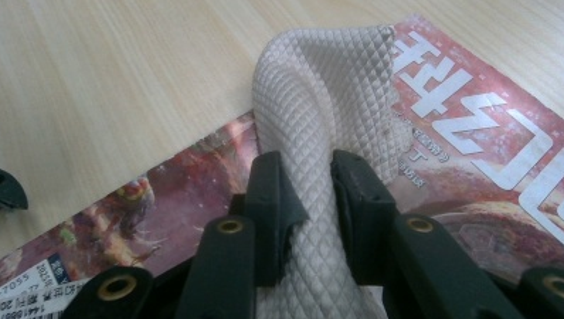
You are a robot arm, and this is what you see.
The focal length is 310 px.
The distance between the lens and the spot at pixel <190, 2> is 17cm.
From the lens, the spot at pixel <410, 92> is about 14cm away.
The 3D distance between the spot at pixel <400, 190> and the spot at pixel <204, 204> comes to 7cm.
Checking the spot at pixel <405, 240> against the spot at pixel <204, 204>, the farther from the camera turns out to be the spot at pixel <204, 204>.
